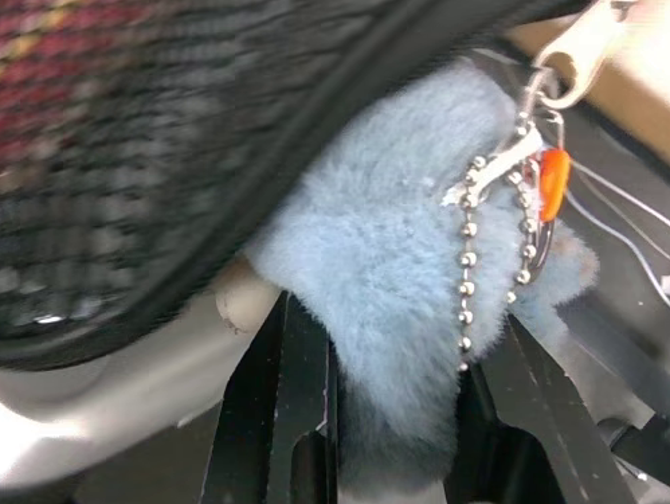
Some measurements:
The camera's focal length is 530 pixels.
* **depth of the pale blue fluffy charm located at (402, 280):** 0.068 m
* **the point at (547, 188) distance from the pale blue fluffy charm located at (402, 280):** 0.028 m
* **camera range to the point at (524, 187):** 0.074 m
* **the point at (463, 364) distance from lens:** 0.069 m
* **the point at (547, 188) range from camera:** 0.079 m
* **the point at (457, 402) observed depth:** 0.071 m
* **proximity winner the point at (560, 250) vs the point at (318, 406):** The point at (318, 406)
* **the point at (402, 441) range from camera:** 0.071 m
